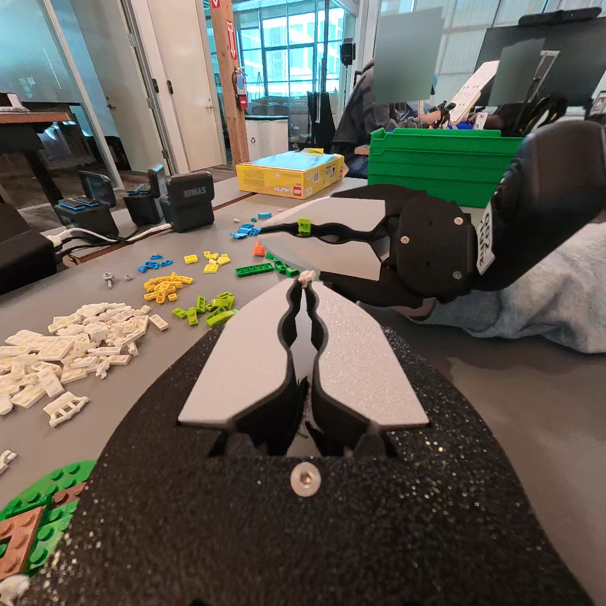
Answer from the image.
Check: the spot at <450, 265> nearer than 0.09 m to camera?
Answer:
no
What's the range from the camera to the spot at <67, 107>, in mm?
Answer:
2907 mm
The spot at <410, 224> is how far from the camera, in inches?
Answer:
7.0 in
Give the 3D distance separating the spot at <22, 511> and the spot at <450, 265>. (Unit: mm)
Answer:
277 mm
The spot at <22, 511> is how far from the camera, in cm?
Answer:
12.7 cm
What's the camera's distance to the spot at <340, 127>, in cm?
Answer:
187.2 cm
